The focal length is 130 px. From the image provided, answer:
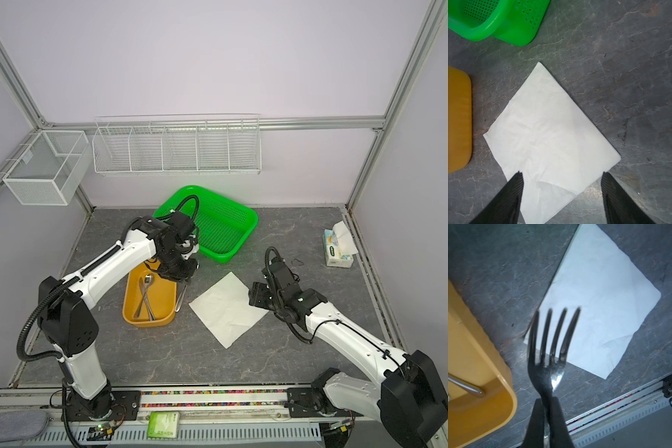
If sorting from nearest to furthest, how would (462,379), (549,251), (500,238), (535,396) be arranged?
1. (500,238)
2. (549,251)
3. (462,379)
4. (535,396)

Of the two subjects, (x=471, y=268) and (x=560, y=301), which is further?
(x=560, y=301)

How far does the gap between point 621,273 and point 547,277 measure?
12.5cm

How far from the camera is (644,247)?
0.222m

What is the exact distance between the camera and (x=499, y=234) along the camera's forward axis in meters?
0.153

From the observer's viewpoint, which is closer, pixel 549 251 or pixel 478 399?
pixel 549 251

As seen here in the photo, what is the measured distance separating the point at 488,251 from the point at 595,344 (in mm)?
229

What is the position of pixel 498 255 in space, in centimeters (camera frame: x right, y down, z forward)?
(-8.4, -10.2, 16.0)

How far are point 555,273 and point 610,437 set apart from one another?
18.30 inches

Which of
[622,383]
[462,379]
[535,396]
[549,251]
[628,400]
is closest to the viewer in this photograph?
[549,251]

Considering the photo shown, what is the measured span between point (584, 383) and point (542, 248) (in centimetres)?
26.2

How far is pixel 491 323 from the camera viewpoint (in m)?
0.187

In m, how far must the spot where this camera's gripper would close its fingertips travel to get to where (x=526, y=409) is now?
0.218

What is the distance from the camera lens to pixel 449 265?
14.6cm

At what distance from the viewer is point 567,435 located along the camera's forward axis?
6.4 cm

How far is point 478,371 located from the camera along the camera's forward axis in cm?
20.6

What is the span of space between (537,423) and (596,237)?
226 millimetres

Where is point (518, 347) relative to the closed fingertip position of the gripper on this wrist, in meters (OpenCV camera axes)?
(-0.061, -0.031, 0.122)

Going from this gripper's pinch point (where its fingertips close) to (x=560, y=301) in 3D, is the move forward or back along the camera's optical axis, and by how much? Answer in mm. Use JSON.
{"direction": "forward", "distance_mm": 113}

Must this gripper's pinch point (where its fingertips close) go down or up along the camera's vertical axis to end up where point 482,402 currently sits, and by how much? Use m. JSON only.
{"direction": "down", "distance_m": 0.066}

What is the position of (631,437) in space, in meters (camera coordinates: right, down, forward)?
(0.226, 0.304, 0.444)

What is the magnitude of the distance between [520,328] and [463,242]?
0.423ft

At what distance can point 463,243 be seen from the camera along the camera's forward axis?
143 millimetres

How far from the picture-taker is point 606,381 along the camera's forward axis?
0.317 meters

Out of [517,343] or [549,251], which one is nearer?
[549,251]

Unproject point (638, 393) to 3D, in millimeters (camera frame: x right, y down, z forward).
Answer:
(208, 145, 373)

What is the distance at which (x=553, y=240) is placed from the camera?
175mm
